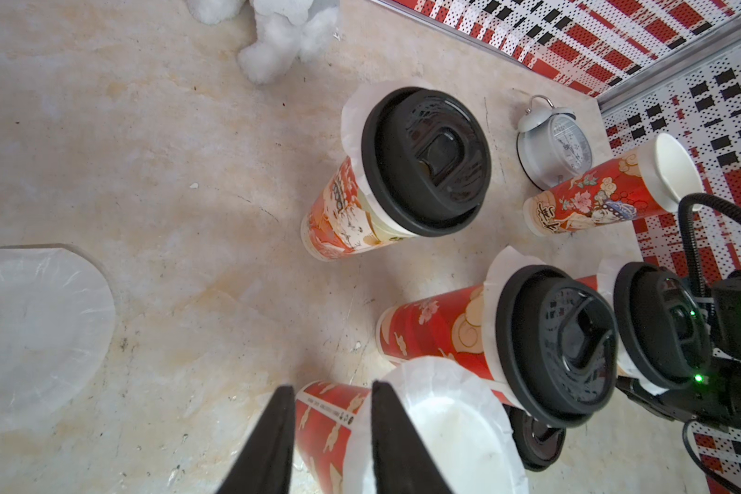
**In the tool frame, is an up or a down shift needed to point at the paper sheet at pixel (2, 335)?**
down

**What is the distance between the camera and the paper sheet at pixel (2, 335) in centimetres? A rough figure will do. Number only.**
22

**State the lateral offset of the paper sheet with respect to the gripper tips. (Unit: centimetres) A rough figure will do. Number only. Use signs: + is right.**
-23

